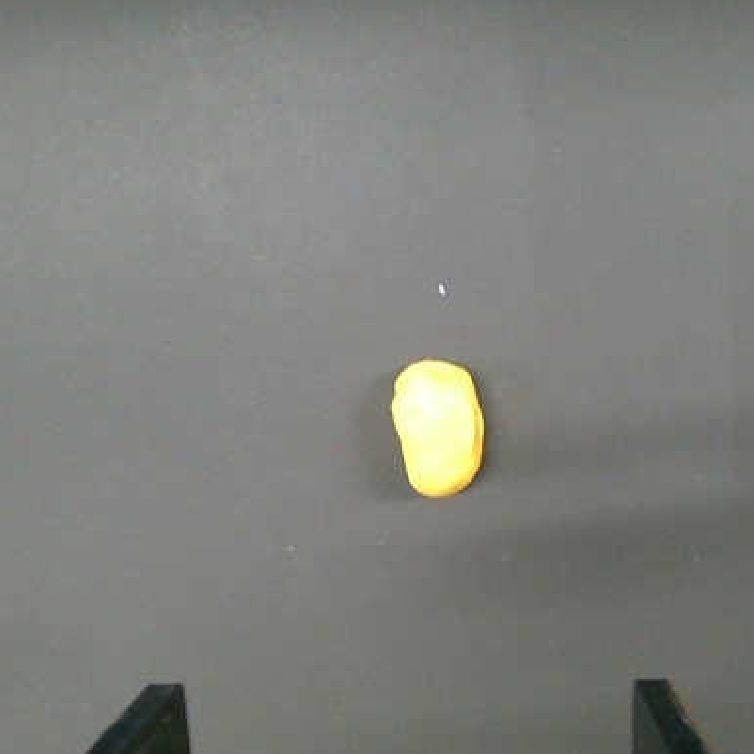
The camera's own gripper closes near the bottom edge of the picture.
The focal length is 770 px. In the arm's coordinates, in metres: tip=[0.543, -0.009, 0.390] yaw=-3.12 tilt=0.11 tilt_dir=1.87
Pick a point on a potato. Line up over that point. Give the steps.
Potato: pixel (439, 428)
Going straight down, the gripper lands at: (428, 435)
Offset right in the image ≈ 0.008 m
Offset up in the image ≈ 0.005 m
Image right, in the arm's axes = (cos(yaw), sin(yaw)) = (cos(-3.12), sin(-3.12)) = (-1.000, -0.022)
Image up, in the arm's axes = (-sin(yaw), cos(yaw)) = (0.022, -1.000)
Move = offset right · image right + offset up · image up = 0.008 · (-1.000, -0.022) + 0.005 · (0.022, -1.000) = (-0.008, -0.005) m
Target = tip + move = (0.543, -0.009) + (-0.008, -0.005) = (0.535, -0.014) m
Distance to move = √((-0.008)² + (-0.005)²) = 0.009 m
Lined up already (within 0.02 m)? 0.009 < 0.02, so yes
